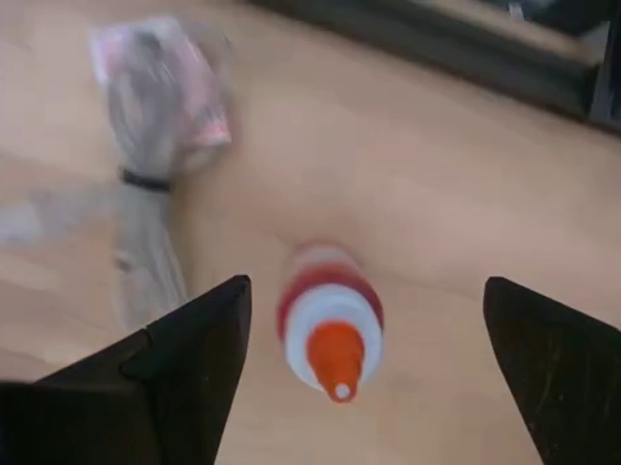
| fingertip-to-orange-tipped white plastic bottle distance (centimetres) | 1.3 |
